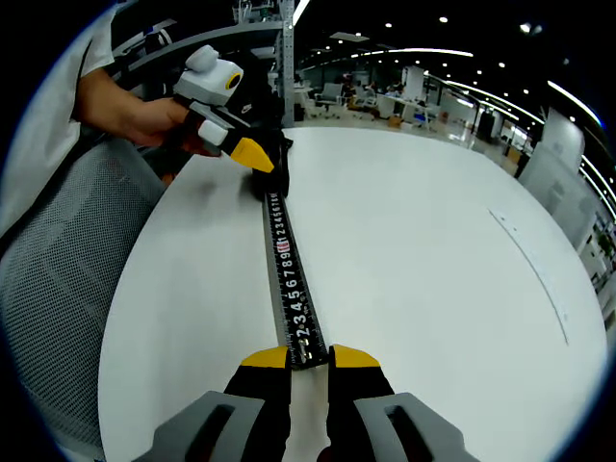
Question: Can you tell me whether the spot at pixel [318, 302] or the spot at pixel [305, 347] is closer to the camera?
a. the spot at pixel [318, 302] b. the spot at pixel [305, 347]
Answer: b

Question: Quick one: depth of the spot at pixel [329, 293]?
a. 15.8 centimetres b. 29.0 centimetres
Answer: a

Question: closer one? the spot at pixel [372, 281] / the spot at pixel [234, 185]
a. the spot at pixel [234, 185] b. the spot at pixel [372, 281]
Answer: b

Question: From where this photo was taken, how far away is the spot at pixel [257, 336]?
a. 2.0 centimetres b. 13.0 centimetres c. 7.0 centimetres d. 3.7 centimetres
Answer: b

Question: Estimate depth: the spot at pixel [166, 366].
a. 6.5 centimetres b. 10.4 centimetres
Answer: b

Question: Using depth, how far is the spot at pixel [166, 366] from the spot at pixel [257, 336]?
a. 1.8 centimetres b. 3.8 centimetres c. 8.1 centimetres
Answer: c

